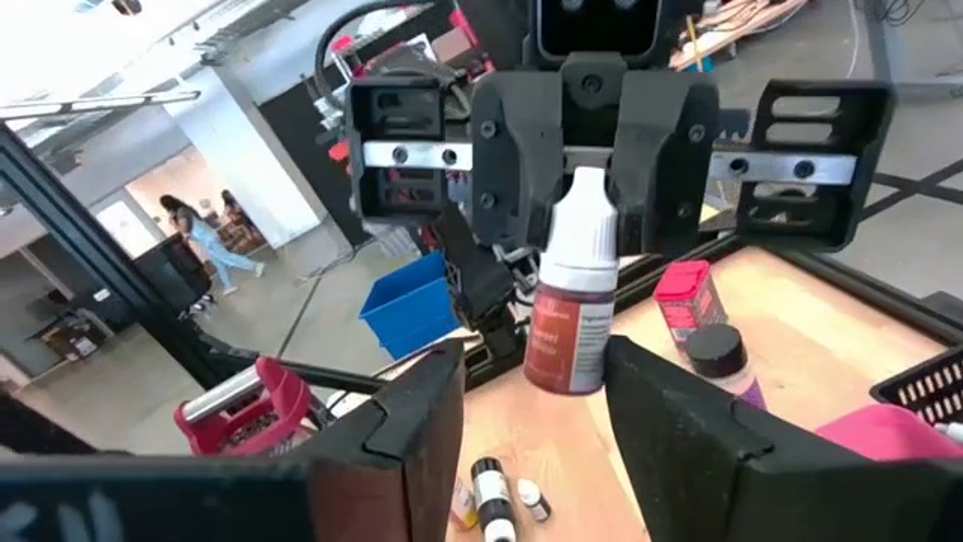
Suppose a depth sensor read the white cap at [580, 262] as exactly as far away as the tiny bottle at [492, 502], and the reading for the tiny bottle at [492, 502] was accurate. Was the reading for the white cap at [580, 262] too low or too high?
Answer:
too high
If someone said the small bottle at [574, 315] is nearer the camera than the tiny bottle at [492, 502], would they be wrong or right?
Answer:
right
If the screen darkens row by row starting at the top, which of the small bottle at [574, 315] or the tiny bottle at [492, 502] goes dark first?
Answer:
the small bottle
